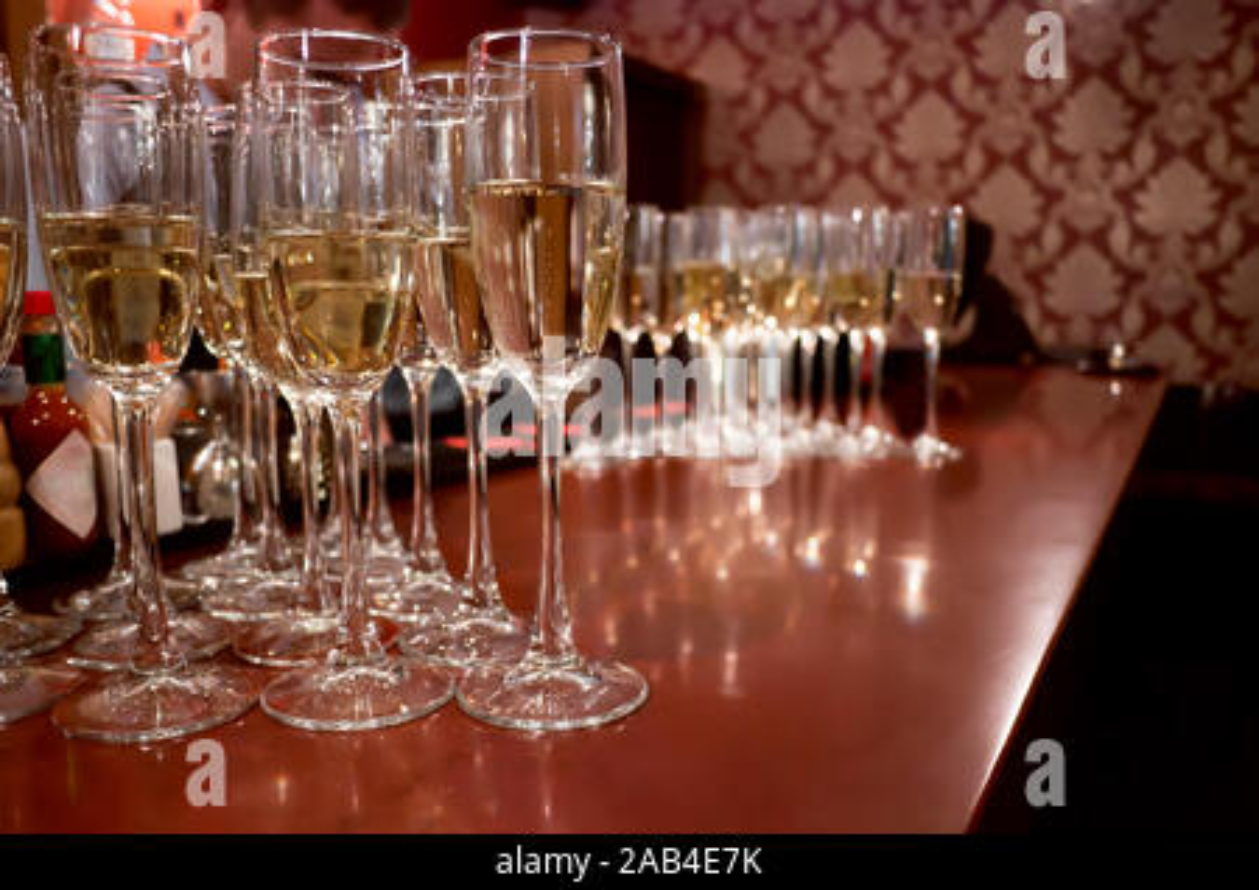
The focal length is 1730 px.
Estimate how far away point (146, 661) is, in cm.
54.8
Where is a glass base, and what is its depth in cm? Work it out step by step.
Location: (158, 706)
Edge pixels: (54, 720), (255, 689)
Size in the image = sqrt((255 - 54)^2 + (720 - 689)^2) = 203 px
True size ≈ 6.2 cm
Depth = focal length * true size / size in the image = 1730 * 6.2 / 203 = 52.8 cm
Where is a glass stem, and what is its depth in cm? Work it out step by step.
Location: (144, 538)
Edge pixels: (132, 396), (155, 673)
Size in the image = sqrt((155 - 132)^2 + (673 - 396)^2) = 278 px
True size ≈ 8.8 cm
Depth = focal length * true size / size in the image = 1730 * 8.8 / 278 = 54.8 cm
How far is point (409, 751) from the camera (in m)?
0.497
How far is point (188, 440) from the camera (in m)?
0.760
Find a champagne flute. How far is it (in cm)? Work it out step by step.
Location: (130, 340)
Edge pixels: (96, 32), (158, 737)
Size in the image = sqrt((158 - 96)^2 + (737 - 32)^2) = 708 px
True size ≈ 21.6 cm
Depth = focal length * true size / size in the image = 1730 * 21.6 / 708 = 52.8 cm
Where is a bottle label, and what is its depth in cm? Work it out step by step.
Location: (68, 485)
Edge pixels: (65, 438), (76, 535)
Size in the image = sqrt((76 - 65)^2 + (535 - 438)^2) = 98 px
True size ≈ 3.9 cm
Depth = focal length * true size / size in the image = 1730 * 3.9 / 98 = 68.8 cm
